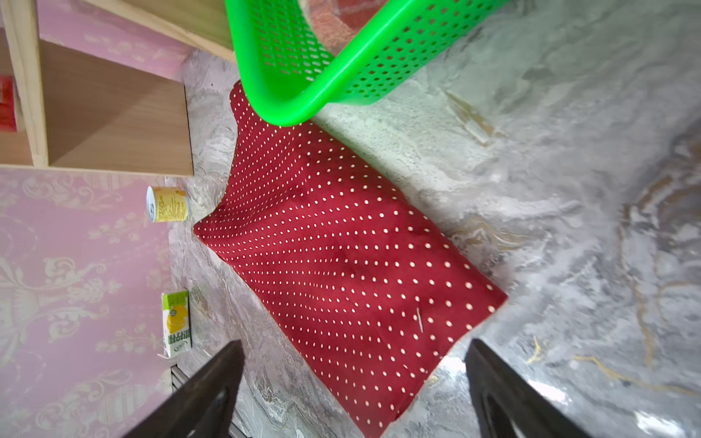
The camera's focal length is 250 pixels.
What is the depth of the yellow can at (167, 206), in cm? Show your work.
Real span ≈ 7.1 cm
Opposite edges: (167, 187), (167, 221)
Apparent span = 221 - 187 = 34 px
Distance = focal length · real span / apparent span = 250 · 7.1 / 34 = 52.2 cm
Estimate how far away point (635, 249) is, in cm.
13.2
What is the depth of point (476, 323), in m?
0.164
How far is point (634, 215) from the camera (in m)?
0.132
